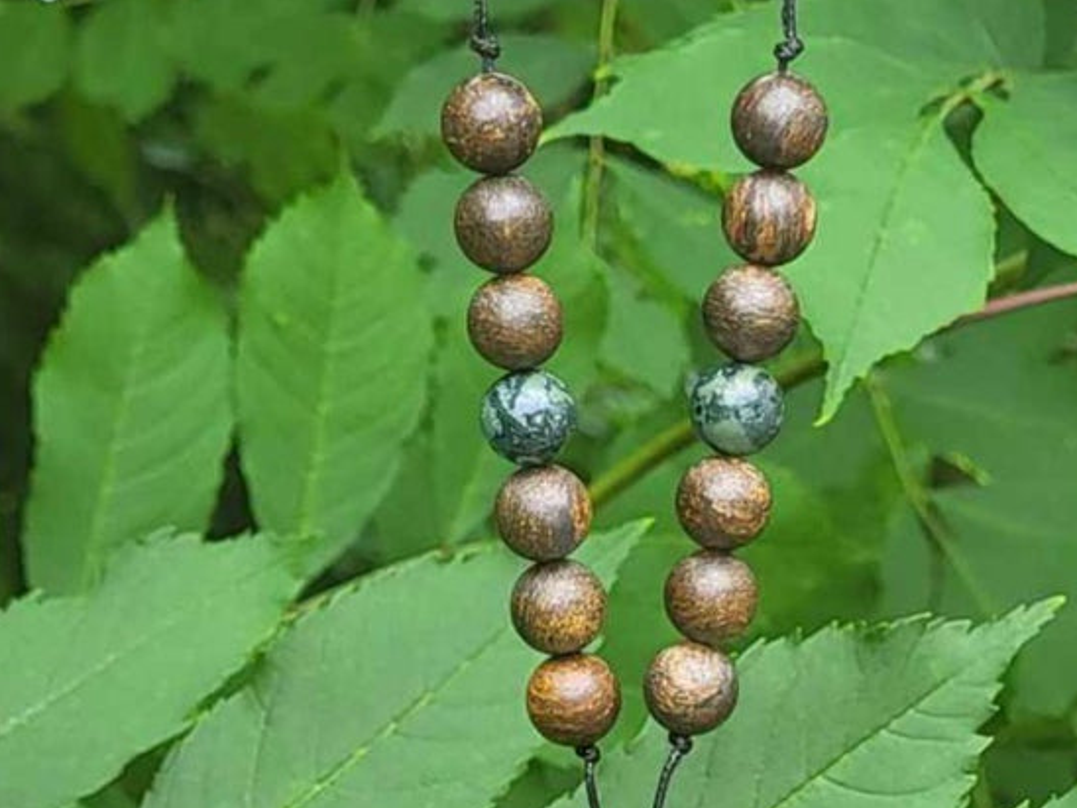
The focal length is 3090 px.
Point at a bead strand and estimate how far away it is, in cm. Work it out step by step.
Location: (529, 407)
Edge pixels: (478, 73), (574, 744)
Size in pixels = sqrt((574 - 478)**2 + (744 - 73)**2) = 678 px
Actual size ~ 6.4 cm
Distance from the camera = focal length * actual size / size in pixels = 3090 * 6.4 / 678 = 29.2 cm
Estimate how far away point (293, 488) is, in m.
0.35
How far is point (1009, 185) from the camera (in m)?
0.31
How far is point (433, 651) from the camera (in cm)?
31.1
